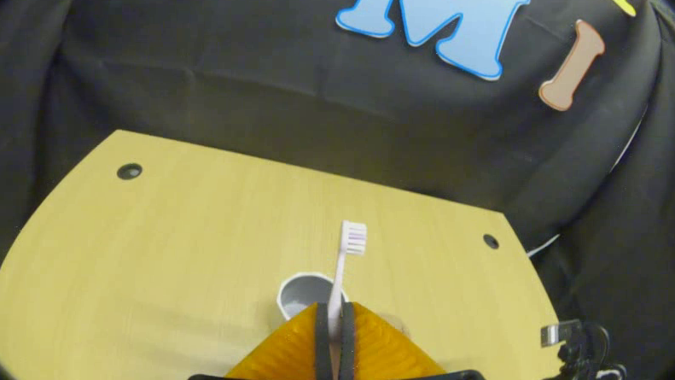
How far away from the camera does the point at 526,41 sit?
0.46 m

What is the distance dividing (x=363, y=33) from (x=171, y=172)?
572mm

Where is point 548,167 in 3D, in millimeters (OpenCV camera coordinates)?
(665, -79, 669)

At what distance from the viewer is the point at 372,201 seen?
2.265 feet

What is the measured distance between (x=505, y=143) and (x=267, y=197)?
0.65m

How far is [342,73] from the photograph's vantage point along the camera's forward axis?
580 millimetres

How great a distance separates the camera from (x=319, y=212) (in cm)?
60.1

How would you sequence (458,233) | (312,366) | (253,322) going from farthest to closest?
(458,233), (253,322), (312,366)

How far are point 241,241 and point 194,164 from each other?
28.6 centimetres

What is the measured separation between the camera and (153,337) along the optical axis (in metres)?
0.27

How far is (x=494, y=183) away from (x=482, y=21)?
52.8 centimetres

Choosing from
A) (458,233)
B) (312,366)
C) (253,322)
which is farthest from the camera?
(458,233)

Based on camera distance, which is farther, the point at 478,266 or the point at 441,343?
the point at 478,266

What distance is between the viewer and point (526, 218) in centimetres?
80.3

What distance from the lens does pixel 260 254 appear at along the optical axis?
46.2cm

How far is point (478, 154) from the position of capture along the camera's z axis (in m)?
0.68

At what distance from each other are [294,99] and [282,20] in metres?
0.23

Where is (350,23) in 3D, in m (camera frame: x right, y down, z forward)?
(0.033, -0.420, 0.502)

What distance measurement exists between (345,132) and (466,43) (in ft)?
1.30

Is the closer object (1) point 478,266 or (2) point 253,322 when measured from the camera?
(2) point 253,322

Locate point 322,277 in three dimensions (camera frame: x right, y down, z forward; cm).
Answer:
(-1.7, 12.5, 32.5)

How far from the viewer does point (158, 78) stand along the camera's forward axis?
0.58 meters

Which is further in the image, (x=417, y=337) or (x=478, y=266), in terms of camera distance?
(x=478, y=266)
